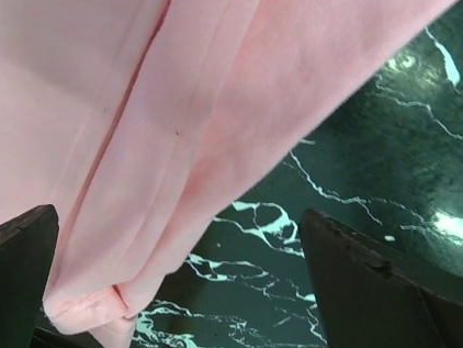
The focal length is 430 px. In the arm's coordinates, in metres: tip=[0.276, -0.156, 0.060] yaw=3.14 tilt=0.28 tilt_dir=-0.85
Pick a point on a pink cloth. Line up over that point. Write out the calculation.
Pink cloth: pixel (114, 60)
Where the gripper would land: (197, 151)
Gap right in the picture: about -0.036 m
Gap up in the picture: about 0.034 m
Picture right, in the arm's axes = (cos(yaw), sin(yaw)) = (cos(3.14), sin(3.14)) = (-1.000, 0.002)
Picture up, in the arm's axes = (-sin(yaw), cos(yaw)) = (-0.002, -1.000)
Move = gap right * picture right + gap up * picture up = -0.036 * (-1.000, 0.002) + 0.034 * (-0.002, -1.000) = (0.036, -0.034) m
Target = tip + move = (0.276, -0.156) + (0.036, -0.034) = (0.312, -0.190) m
Distance to move = sqrt(0.036^2 + (-0.034)^2) = 0.050 m
Lined up before the move (within 0.02 m)? 0.050 >= 0.02, so no
